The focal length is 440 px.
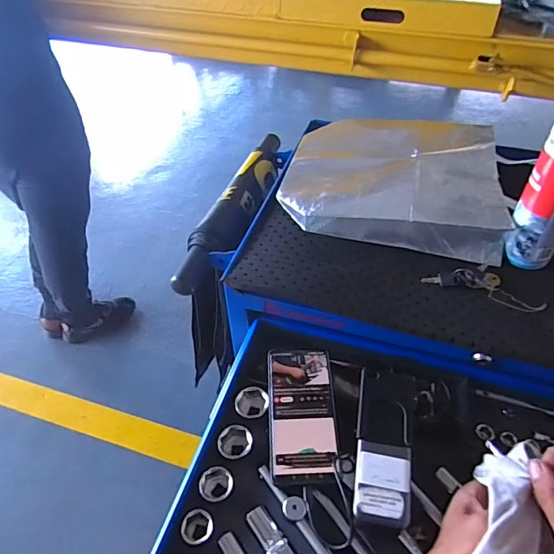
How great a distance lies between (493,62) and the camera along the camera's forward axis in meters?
0.89

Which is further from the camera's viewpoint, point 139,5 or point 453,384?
point 139,5

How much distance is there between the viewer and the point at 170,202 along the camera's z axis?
8.199 feet

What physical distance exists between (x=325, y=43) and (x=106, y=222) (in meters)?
1.63

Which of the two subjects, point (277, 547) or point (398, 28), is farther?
point (398, 28)

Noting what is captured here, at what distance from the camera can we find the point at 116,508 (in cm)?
133.0

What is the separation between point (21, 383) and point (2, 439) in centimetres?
19.2

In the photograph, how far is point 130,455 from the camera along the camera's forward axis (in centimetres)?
139.8

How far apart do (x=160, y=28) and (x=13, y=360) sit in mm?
1281

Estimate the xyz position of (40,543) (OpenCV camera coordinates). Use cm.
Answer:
(-66.2, 74.5, 124.8)

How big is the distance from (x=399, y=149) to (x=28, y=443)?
139.6 cm

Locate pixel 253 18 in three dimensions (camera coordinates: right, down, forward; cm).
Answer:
(-5.2, -59.1, 100.8)

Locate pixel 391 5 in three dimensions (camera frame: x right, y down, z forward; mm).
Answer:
(243, -575, 931)

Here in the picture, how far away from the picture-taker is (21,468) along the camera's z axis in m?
1.35

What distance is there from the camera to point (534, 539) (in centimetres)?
37.8

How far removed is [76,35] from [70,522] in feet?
4.54

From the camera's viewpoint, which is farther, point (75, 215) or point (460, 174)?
point (75, 215)

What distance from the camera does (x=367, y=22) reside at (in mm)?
964

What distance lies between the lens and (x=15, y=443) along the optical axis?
1.41 m

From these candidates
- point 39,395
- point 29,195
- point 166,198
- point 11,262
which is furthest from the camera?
point 166,198

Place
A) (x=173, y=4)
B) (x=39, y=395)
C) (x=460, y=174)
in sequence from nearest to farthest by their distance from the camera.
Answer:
(x=460, y=174), (x=173, y=4), (x=39, y=395)

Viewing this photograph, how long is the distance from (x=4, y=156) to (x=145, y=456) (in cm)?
98.7

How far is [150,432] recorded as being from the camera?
1446 millimetres
